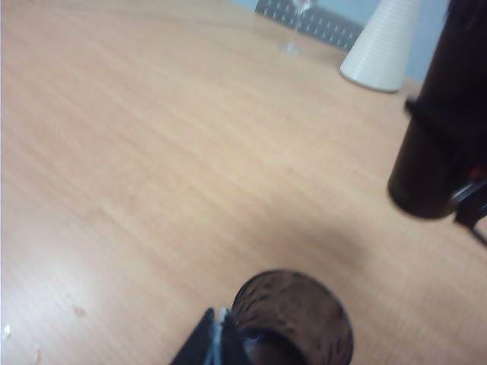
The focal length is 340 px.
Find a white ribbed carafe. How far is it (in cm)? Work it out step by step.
Pixel: (374, 64)
Edges: (359, 36), (409, 47)
Apparent size = sqrt((409 - 359)^2 + (47 - 36)^2) = 51 px
Physical size ≈ 12.2 cm
Distance = focal length * physical size / apparent size = 340 * 12.2 / 51 = 81.3 cm
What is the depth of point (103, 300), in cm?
29.4
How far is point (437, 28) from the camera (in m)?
1.010
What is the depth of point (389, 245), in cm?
42.5
